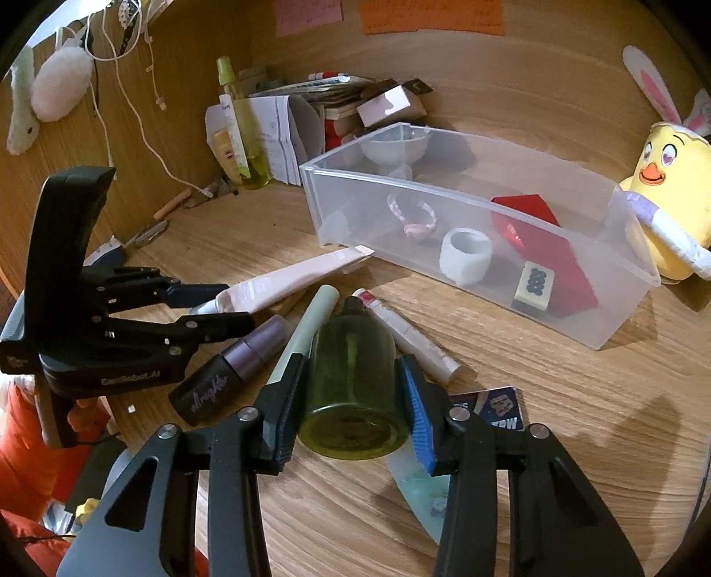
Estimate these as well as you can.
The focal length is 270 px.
Roughly how much farther back than the point at [266, 500] is the point at [501, 239]? (Unit: meters) Leave out the unit. 0.031
Is the point at [379, 94] farther from the camera than the point at [556, 223], or is it the other way around? point at [379, 94]
What distance separates the point at [387, 203] from the camera? (Unit: meters) Leave out the unit. 0.174
